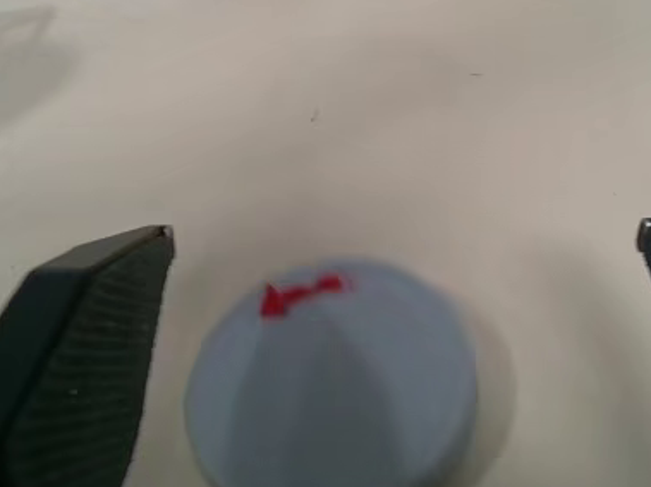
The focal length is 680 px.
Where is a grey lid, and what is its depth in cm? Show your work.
Location: (332, 396)
Endpoints: (184, 402), (476, 402)
Apparent size = 476 - 184 = 292 px
Actual size ~ 4.9 cm
Depth = focal length * actual size / apparent size = 680 * 4.9 / 292 = 11.4 cm
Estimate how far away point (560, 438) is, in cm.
11.1
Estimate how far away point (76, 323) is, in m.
0.07
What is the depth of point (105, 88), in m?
0.22
